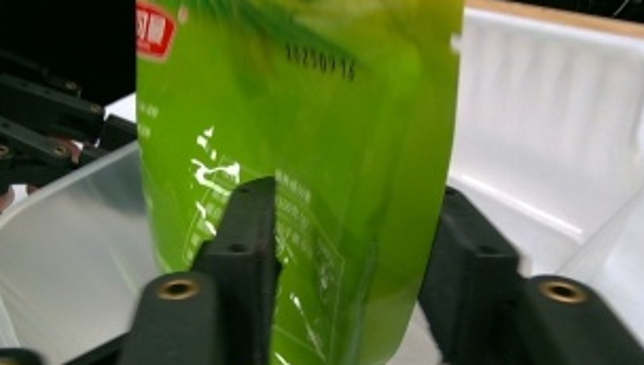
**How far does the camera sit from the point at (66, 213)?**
From the lens, the point at (66, 213) is about 17.2 centimeters away.

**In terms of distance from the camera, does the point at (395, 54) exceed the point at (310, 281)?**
No

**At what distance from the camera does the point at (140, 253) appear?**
Looking through the camera, the point at (140, 253) is about 20.1 centimeters away.

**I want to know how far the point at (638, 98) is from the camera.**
In camera coordinates, the point at (638, 98) has a depth of 18.6 centimeters.

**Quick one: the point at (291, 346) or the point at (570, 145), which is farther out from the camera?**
Of the point at (570, 145) and the point at (291, 346), the camera is farther from the point at (570, 145).

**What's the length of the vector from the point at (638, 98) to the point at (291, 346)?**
In the real scene, the point at (638, 98) and the point at (291, 346) are separated by 17.1 centimeters, point to point.

